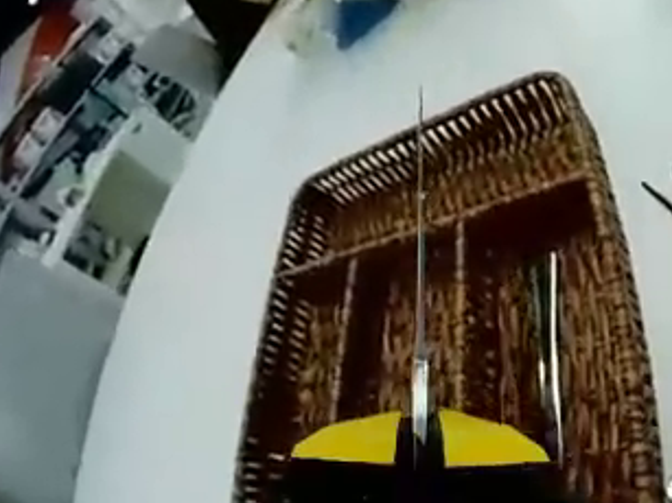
[INFO] point [154, 475] z distance from camera: 0.461 m
[INFO] depth margin point [198, 75] over point [561, 313]: 1.325 m
[INFO] front-most of point [182, 189], point [513, 309]: Point [513, 309]
[INFO] point [583, 193] distance from viewpoint: 0.223 m
[INFO] camera range to point [443, 160]: 0.346 m
